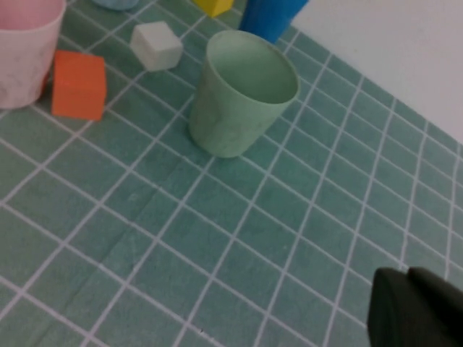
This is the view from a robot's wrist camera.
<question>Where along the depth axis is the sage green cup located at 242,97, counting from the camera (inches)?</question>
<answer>12.5 inches.</answer>
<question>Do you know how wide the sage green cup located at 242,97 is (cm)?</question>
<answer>10.3 centimeters.</answer>
